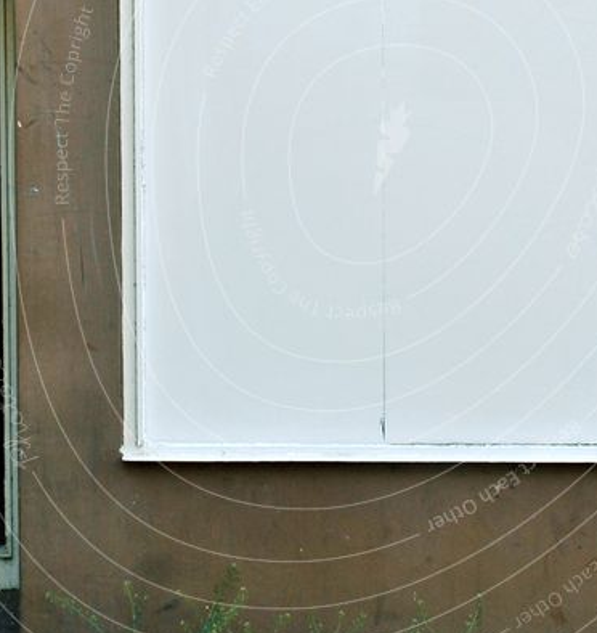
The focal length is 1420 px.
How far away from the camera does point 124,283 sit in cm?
473

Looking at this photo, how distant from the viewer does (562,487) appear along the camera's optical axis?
15.6ft

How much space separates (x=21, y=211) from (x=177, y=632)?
4.86ft

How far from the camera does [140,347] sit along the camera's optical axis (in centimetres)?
474

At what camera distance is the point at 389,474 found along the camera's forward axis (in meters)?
4.75

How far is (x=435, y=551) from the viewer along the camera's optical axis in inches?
188

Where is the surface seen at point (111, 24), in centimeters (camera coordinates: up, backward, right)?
(96, -465, -61)

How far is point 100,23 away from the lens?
4.65m

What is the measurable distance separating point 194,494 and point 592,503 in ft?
4.33

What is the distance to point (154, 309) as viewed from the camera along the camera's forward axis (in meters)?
4.74

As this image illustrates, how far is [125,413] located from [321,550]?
788 mm

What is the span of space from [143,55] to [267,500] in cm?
152

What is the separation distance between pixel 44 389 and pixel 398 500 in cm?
123

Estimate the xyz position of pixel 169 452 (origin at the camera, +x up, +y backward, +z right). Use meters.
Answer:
(-0.44, -4.75, -0.42)

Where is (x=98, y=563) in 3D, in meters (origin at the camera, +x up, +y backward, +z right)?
(-0.81, -4.83, -0.65)

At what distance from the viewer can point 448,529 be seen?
4.77 metres

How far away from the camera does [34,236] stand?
4.74m

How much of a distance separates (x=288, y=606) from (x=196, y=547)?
1.19 ft
